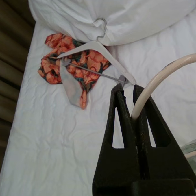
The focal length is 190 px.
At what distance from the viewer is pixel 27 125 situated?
0.925 m

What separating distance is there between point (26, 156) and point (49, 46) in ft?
1.818

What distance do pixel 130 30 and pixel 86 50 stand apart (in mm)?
220

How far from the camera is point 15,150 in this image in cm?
91.9

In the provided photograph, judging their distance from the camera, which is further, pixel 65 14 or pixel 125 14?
pixel 65 14

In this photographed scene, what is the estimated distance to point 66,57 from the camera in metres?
0.926

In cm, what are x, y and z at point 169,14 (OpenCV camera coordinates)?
(27.4, -31.8, 68.1)

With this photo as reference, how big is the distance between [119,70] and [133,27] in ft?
0.581

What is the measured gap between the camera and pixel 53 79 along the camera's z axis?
916 millimetres

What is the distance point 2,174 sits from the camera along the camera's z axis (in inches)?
35.98

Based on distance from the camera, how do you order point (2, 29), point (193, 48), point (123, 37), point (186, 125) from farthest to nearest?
point (2, 29), point (123, 37), point (193, 48), point (186, 125)

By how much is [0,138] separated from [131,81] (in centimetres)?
145.3

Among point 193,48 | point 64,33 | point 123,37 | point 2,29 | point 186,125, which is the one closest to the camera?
point 186,125

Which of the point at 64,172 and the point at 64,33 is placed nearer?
the point at 64,172

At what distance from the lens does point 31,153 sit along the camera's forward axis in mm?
854

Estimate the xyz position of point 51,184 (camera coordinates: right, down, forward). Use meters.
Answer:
(-0.177, 0.336, 0.739)

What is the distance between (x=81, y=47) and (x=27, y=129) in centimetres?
46.3

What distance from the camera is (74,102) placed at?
820 millimetres

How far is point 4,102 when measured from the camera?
5.235ft

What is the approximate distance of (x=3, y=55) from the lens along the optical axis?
1641 mm

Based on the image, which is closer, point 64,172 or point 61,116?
point 64,172

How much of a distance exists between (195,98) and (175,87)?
76 mm

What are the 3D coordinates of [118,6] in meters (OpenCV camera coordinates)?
(0.078, -0.342, 0.684)
